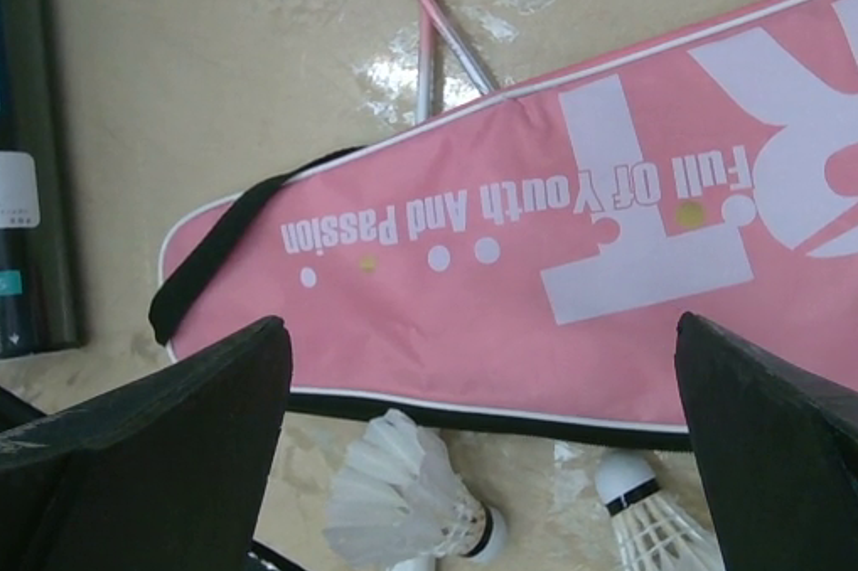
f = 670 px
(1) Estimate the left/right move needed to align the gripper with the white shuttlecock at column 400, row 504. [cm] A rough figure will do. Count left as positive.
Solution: 3
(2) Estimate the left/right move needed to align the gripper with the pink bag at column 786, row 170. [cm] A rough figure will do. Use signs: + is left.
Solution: -12
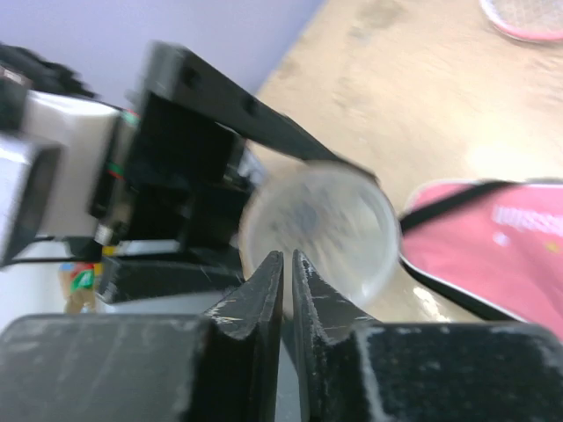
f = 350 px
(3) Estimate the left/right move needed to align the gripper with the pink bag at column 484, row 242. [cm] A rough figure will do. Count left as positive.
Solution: -18
